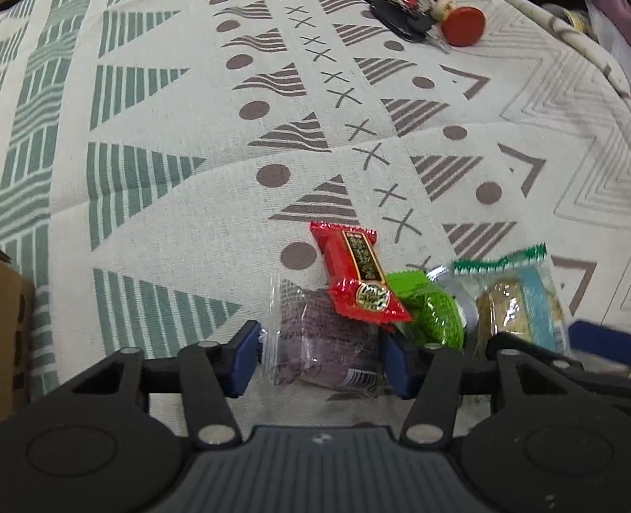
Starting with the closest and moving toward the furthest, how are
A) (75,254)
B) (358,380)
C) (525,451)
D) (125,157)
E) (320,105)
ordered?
(525,451) → (358,380) → (75,254) → (125,157) → (320,105)

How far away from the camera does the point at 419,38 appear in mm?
248

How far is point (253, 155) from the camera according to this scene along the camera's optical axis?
0.192 metres

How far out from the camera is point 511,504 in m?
0.039

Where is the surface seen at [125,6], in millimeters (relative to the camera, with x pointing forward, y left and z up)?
(234, 178, 230)

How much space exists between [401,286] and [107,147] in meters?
0.186

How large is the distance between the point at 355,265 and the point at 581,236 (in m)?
0.179

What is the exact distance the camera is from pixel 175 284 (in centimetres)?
16.3

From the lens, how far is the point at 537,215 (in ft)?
0.659

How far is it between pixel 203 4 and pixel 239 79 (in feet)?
0.365

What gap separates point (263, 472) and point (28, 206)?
0.216 m

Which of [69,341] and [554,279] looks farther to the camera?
[554,279]

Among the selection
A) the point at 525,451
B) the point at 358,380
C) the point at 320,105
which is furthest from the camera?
the point at 320,105

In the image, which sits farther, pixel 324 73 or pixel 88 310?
pixel 324 73

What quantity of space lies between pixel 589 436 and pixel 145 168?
0.720 feet

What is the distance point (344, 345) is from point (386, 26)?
10.11 inches

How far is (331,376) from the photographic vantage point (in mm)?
135

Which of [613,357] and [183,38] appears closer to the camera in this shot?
[613,357]

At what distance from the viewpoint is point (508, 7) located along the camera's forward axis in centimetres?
24.5

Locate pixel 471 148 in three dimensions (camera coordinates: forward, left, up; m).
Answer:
(0.211, -0.103, 0.071)

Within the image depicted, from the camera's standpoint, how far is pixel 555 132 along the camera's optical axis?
0.730 feet

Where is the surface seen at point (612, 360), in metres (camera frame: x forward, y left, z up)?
(0.141, -0.165, -0.060)

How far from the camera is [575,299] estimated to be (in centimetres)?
18.2
